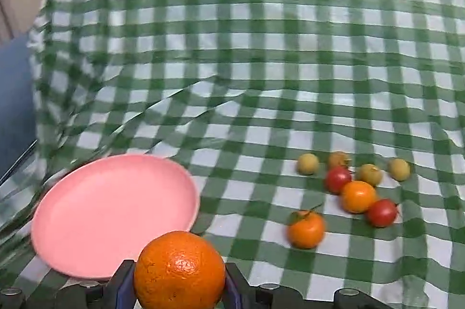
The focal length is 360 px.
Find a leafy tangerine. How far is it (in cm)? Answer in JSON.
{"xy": [304, 230], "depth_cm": 33.5}
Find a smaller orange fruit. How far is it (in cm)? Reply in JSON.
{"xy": [357, 197], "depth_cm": 35.8}
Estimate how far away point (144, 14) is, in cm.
63.5
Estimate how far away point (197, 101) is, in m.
0.589
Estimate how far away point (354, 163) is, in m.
0.426
